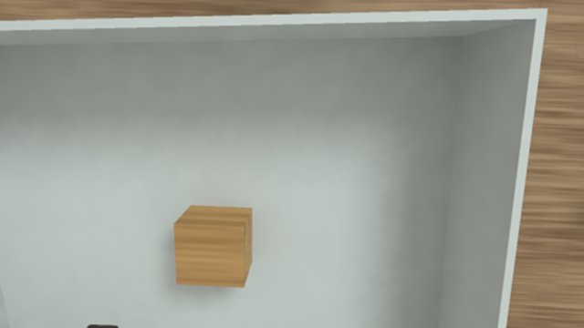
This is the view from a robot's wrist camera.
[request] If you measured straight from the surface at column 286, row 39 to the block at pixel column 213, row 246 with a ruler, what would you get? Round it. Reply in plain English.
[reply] Measured in 3D, the distance from the surface at column 286, row 39 to the block at pixel column 213, row 246 is 0.09 meters.
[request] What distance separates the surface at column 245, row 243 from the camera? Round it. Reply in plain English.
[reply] From the lens, the surface at column 245, row 243 is about 0.17 meters away.
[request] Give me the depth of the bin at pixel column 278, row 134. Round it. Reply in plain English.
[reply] The bin at pixel column 278, row 134 appears at a camera distance of 0.17 meters.
